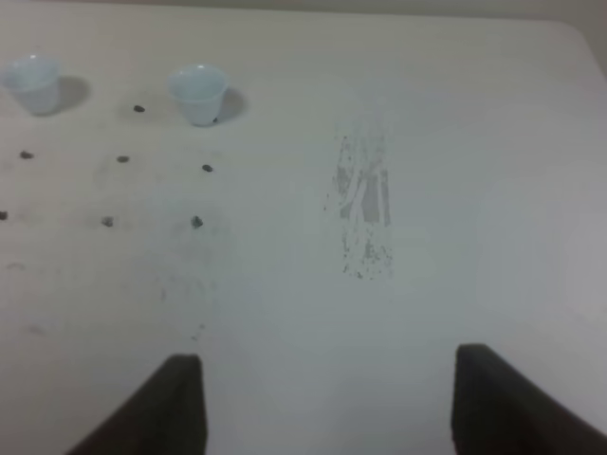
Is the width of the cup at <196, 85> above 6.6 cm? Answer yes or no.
No

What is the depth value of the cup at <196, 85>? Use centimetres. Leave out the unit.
54.8

